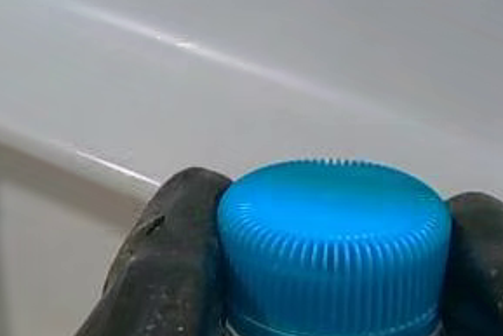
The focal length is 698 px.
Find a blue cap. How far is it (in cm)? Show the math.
Position in the image: (333, 255)
Endpoints: (226, 266), (444, 266)
Apparent span = 444 − 226 = 218 px
True span ≈ 2.6 cm
Depth = focal length × true span / apparent span = 698 × 2.6 / 218 = 8.3 cm
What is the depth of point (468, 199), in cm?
9.3
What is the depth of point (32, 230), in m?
0.338
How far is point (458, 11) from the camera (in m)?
0.187
